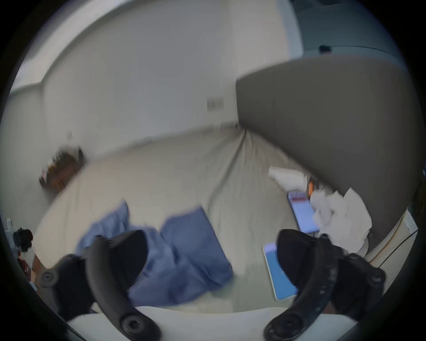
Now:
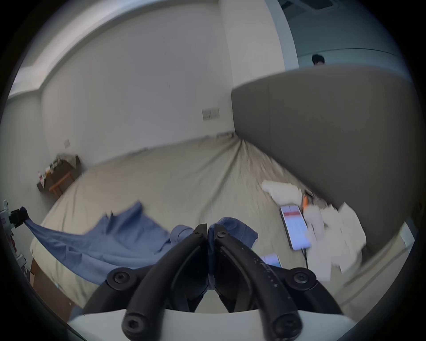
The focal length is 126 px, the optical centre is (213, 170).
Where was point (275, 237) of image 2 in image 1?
[283, 221]
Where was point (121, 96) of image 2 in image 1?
[123, 89]
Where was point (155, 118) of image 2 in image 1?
[158, 109]
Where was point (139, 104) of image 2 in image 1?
[142, 97]
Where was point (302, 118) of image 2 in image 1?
[307, 107]
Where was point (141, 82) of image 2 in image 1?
[143, 75]
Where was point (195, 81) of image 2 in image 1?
[198, 72]
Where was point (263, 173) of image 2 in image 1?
[268, 161]
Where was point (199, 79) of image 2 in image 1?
[202, 70]
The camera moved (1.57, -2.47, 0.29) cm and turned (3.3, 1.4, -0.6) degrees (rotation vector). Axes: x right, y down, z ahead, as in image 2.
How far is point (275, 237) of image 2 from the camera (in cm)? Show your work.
In image 1: (283, 221)
Lens distortion: too large to triangulate
Estimated depth ≈ 30.1 cm
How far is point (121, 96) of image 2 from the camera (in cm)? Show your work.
In image 1: (123, 89)
Lens distortion: too large to triangulate
Estimated depth ≈ 99.9 cm
